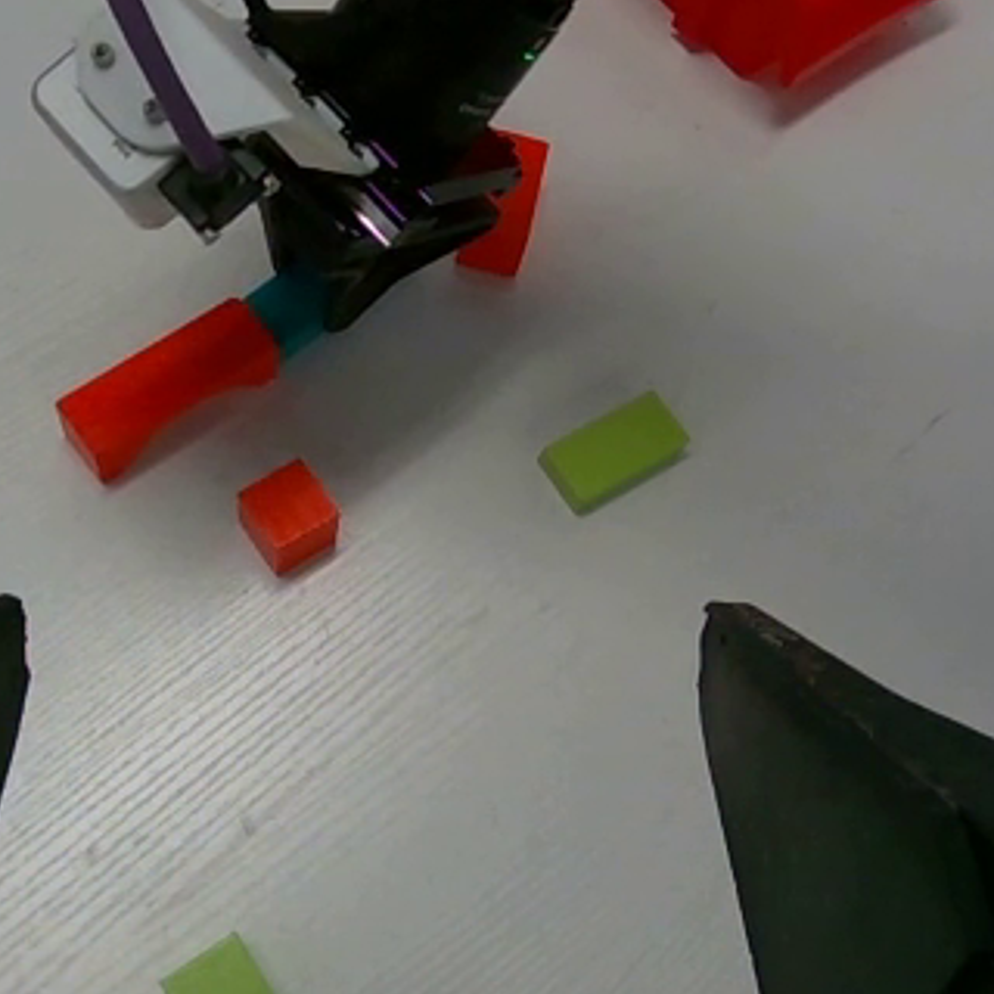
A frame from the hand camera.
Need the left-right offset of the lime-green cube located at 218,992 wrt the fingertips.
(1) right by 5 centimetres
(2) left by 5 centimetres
(2) left by 5 centimetres

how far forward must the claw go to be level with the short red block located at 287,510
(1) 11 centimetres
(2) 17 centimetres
(2) 17 centimetres

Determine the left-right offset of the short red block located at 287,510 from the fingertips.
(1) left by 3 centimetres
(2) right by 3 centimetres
(1) left by 3 centimetres

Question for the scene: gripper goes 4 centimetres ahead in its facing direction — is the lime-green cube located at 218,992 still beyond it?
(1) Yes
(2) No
(2) No

